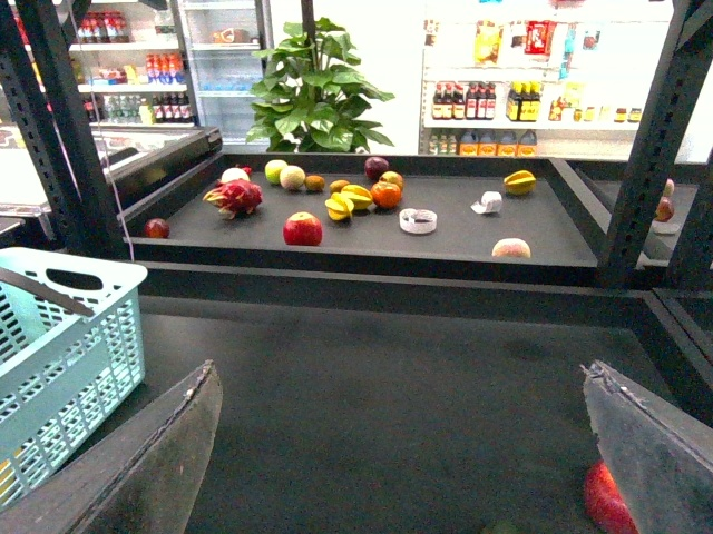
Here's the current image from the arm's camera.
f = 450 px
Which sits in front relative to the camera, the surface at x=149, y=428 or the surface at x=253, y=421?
Closer: the surface at x=149, y=428
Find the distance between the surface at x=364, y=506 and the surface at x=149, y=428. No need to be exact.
About 50 centimeters, straight-line.
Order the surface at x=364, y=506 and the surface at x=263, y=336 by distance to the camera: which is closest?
The surface at x=364, y=506 is closer.
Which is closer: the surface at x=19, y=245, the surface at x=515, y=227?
The nearer one is the surface at x=19, y=245.
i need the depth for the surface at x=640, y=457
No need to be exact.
8 centimeters from the camera.
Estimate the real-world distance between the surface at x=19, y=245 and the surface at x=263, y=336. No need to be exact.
That's roughly 57 centimeters.
